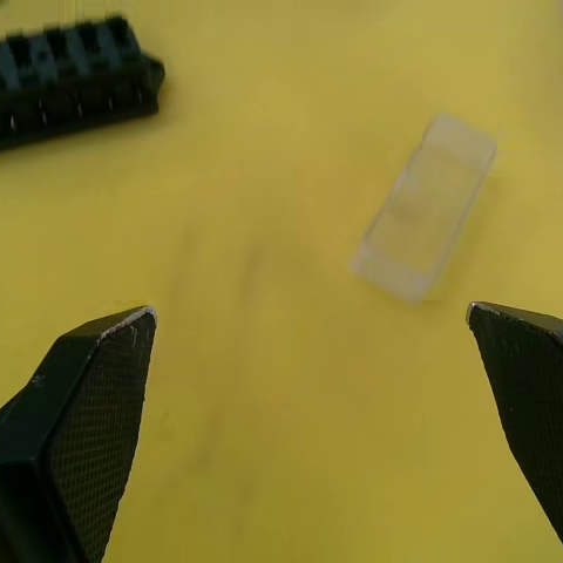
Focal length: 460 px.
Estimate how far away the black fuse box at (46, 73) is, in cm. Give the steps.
Physical size ≈ 4.6 cm
Edges: (37, 33), (61, 133)
Size in the image = √((61 − 37)² + (133 − 33)²) = 103 px
Depth = focal length × physical size ÷ size in the image = 460 × 4.6 ÷ 103 = 20.5 cm
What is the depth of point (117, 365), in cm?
7.9
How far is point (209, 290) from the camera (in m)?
0.188
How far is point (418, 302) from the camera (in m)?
0.191
